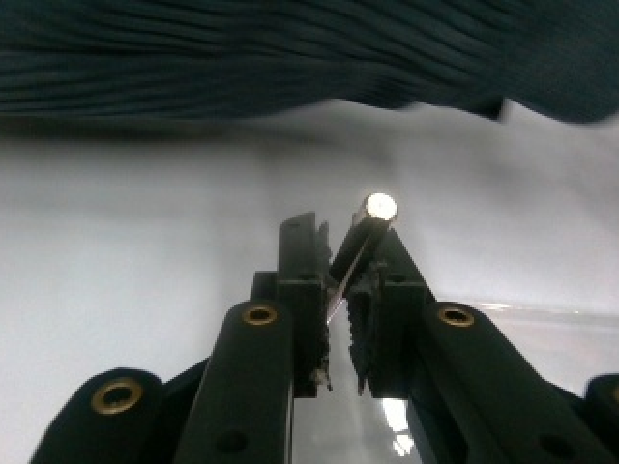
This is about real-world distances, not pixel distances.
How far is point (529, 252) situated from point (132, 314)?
0.179 metres

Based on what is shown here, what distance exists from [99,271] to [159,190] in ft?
0.148

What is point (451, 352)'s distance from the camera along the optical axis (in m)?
0.066

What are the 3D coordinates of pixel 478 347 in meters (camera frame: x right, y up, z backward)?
(0.027, -0.018, -0.067)

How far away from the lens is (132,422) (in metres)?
0.054

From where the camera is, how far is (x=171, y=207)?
0.184 m

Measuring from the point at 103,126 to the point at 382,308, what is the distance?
0.178 metres

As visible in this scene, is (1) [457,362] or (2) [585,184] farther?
(2) [585,184]

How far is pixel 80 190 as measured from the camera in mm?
179

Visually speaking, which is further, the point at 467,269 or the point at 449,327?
the point at 467,269

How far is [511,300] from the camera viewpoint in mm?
188

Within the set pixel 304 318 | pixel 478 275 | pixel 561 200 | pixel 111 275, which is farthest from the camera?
pixel 561 200

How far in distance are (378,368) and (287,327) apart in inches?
0.89

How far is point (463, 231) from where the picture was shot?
20.4 centimetres

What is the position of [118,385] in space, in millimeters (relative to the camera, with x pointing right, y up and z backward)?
(-28, -23, -60)

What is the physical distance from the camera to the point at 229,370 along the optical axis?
0.062m

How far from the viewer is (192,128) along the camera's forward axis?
20.9 centimetres
